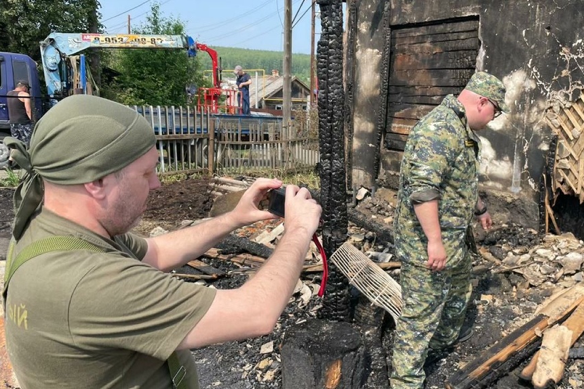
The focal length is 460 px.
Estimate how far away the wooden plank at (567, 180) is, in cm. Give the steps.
Endpoints: (556, 172), (577, 190)
True span ≈ 31.8 cm
Span in pixels = √((577 - 556)² + (190 - 172)²) = 28 px
Distance = focal length × true span / span in pixels = 460 × 31.8 / 28 = 522.4 cm
